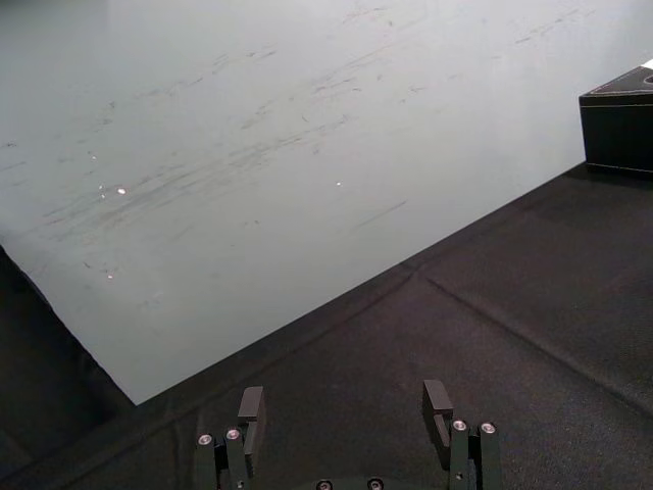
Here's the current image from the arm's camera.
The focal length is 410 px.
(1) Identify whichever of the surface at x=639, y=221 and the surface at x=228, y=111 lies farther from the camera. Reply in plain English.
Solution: The surface at x=228, y=111 is further.
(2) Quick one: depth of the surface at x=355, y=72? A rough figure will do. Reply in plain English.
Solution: Looks like 648 mm.
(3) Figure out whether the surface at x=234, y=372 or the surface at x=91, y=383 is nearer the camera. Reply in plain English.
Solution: It looks like the surface at x=234, y=372 is nearer.
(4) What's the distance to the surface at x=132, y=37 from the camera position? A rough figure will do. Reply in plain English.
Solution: Roughly 567 mm from the viewpoint.
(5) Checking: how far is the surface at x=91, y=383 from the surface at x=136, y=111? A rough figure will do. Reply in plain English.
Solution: They're about 430 mm apart.
